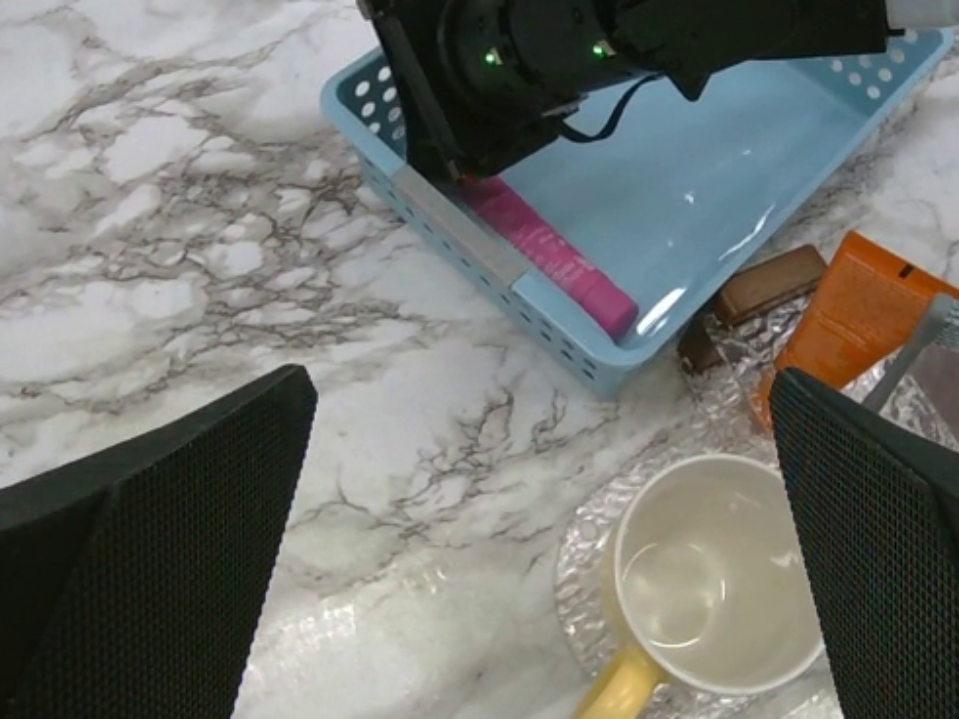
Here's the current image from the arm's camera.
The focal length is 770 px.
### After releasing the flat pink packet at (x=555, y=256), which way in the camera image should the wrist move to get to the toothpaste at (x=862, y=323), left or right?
right

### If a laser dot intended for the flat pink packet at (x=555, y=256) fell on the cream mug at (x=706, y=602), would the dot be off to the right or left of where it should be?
right

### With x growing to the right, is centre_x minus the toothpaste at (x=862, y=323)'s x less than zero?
yes

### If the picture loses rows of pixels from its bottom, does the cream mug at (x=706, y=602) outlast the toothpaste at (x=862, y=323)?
no

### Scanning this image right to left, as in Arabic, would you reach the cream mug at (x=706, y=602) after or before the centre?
before

